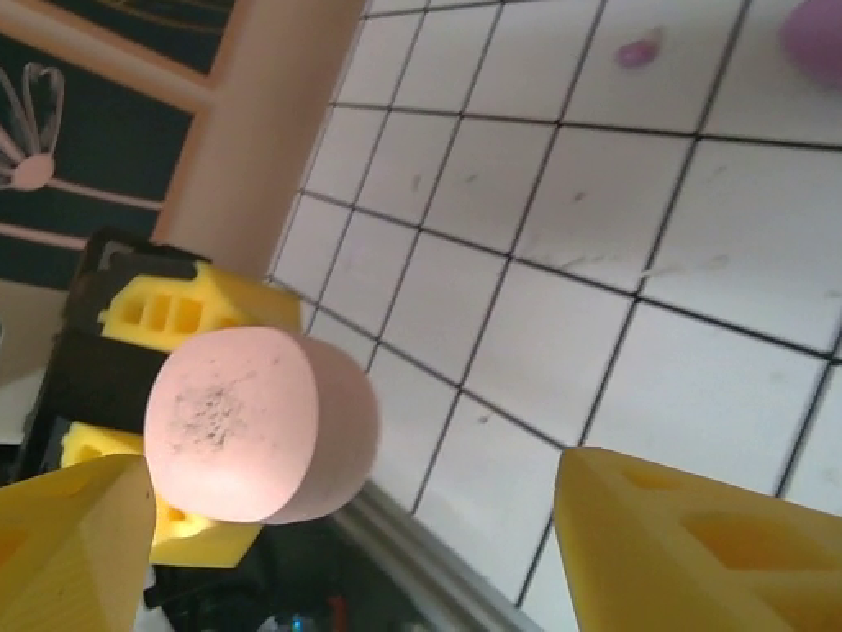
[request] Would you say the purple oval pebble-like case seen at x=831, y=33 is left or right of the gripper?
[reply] Right
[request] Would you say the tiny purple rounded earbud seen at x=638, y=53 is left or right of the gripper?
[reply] Right
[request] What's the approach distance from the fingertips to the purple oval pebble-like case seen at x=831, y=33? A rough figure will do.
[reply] ~0.26 m
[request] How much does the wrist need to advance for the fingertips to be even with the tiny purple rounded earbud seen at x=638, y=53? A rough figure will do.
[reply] ~0.35 m
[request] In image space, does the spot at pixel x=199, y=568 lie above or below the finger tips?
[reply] Below
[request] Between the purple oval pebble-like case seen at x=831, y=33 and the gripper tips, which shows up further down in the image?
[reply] The gripper tips
